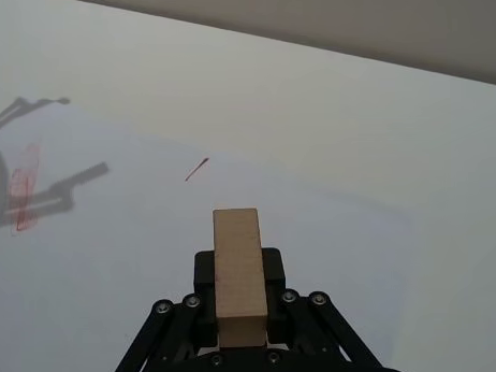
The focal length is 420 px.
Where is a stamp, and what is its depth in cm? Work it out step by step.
Pixel: (238, 267)
Edge pixels: (213, 279), (264, 276)
Size in the image = √((264 - 213)² + (279 - 276)²) = 51 px
Actual size ≈ 1.8 cm
Depth = focal length × actual size / size in the image = 420 × 1.8 / 51 = 14.8 cm
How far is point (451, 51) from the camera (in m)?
0.294
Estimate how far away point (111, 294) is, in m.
0.221
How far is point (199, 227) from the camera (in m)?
0.241
